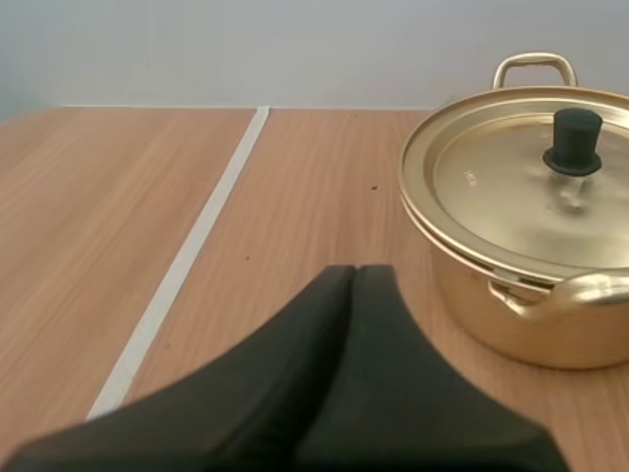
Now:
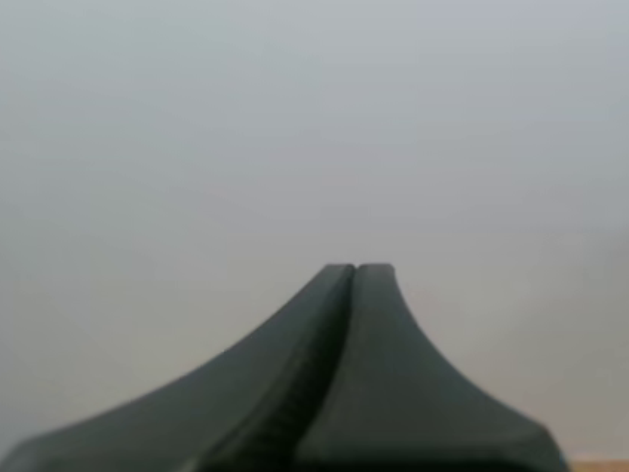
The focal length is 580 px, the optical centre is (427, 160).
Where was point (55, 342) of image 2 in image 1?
out of view
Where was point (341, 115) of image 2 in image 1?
out of view
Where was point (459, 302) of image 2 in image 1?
out of view
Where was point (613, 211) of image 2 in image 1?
out of view
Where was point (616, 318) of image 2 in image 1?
out of view
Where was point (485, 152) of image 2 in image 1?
out of view
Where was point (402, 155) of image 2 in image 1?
out of view
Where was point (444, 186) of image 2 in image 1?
out of view
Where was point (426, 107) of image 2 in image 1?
out of view
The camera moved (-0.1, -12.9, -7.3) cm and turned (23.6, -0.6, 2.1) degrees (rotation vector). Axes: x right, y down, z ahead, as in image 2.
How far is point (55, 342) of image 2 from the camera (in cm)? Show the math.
In image 1: out of view, so can't triangulate
Estimated depth ~ 53.4 cm
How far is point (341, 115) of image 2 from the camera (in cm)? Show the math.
In image 1: out of view, so can't triangulate
Estimated depth ~ 49.4 cm
